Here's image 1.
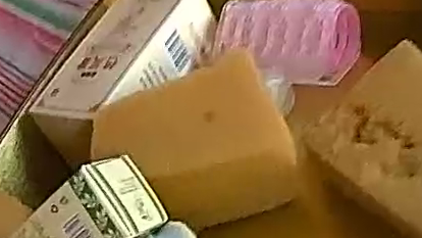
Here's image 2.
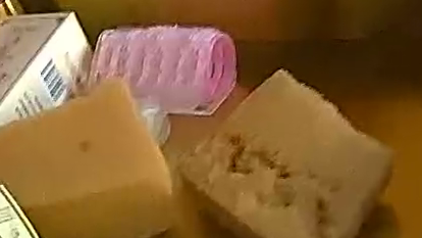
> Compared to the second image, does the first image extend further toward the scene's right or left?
left
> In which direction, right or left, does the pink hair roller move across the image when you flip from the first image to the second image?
left
